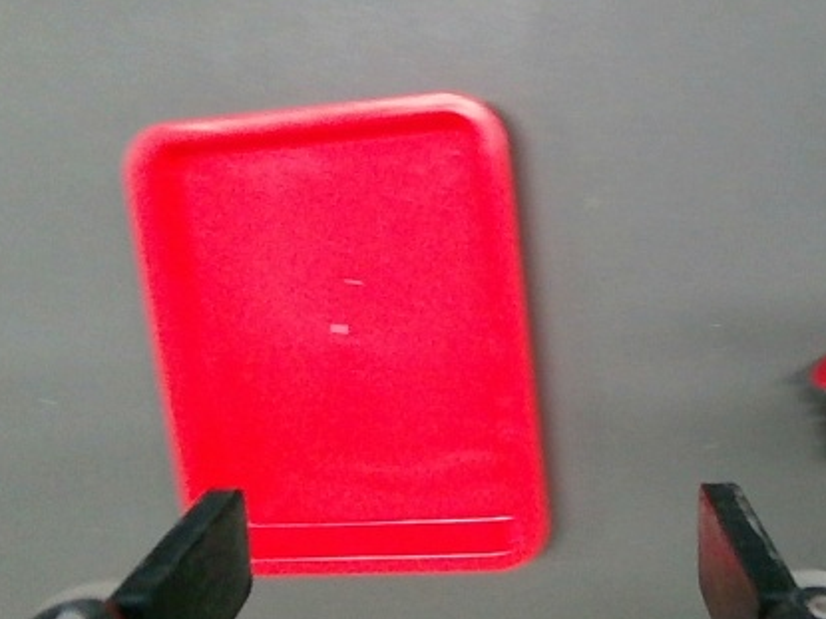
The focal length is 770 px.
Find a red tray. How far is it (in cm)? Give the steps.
Position in the image: (331, 247)
Edges: (311, 109), (362, 572)
Apparent size = √((362 − 311)² + (572 − 109)²) = 466 px
True size ≈ 33.4 cm
Distance = focal length × true size ÷ apparent size = 770 × 33.4 ÷ 466 = 55.2 cm
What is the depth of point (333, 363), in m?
0.562
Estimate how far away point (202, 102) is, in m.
0.546
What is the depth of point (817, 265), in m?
0.510
